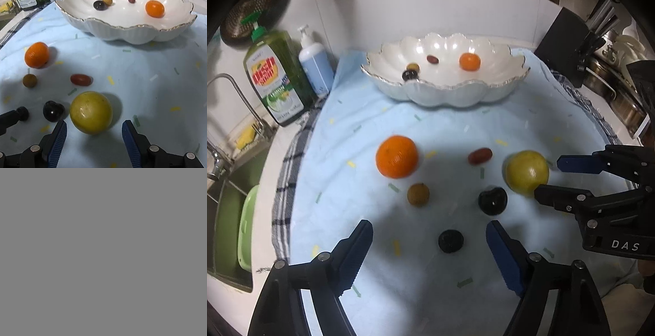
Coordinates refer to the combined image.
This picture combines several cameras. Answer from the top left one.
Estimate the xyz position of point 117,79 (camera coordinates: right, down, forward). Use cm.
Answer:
(2.0, -0.6, 18.4)

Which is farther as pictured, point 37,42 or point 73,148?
point 37,42

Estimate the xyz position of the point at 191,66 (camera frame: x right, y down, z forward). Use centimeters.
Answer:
(15.3, -3.1, 19.0)

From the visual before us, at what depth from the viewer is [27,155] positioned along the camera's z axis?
0.062 meters

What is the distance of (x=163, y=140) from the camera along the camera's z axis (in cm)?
13.5

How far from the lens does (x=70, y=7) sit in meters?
0.241

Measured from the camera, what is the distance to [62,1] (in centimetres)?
22.1

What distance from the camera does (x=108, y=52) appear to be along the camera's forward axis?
0.693 feet

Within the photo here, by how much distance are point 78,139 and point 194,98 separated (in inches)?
6.67

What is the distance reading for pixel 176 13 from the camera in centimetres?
22.2

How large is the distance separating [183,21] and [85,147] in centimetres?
25.4

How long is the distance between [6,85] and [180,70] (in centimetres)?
30.0

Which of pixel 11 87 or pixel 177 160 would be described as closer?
pixel 177 160

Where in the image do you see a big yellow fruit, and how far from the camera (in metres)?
[91,112], 0.122 metres

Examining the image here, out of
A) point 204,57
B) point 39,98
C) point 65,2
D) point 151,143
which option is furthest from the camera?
point 65,2

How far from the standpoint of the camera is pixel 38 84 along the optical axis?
0.189 metres

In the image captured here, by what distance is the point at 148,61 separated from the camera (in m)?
0.198

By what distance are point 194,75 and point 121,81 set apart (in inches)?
5.04
